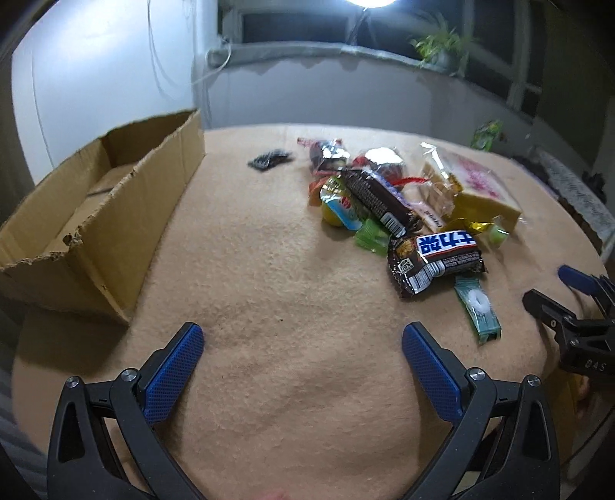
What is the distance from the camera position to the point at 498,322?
105 mm

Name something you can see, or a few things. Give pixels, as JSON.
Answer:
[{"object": "empty cardboard box", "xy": [96, 215]}]

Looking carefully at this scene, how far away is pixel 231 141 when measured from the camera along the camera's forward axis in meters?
0.30

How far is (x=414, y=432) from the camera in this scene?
73 mm

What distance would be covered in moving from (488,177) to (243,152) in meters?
0.29

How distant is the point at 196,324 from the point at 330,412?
0.238ft

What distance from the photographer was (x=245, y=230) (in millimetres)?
161

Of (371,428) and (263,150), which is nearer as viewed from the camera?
(371,428)

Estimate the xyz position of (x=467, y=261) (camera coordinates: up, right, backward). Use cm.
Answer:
(-0.3, 10.3, -12.4)

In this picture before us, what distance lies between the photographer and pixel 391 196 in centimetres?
15.0

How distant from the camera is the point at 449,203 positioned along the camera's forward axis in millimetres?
170

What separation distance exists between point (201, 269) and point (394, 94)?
857 millimetres

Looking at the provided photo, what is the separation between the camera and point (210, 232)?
160 millimetres

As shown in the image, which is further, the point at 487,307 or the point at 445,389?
the point at 487,307

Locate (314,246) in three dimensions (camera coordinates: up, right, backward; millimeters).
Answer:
(6, 7, -151)

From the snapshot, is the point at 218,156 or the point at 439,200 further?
the point at 218,156

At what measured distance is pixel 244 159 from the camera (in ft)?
0.83

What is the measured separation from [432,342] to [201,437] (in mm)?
105
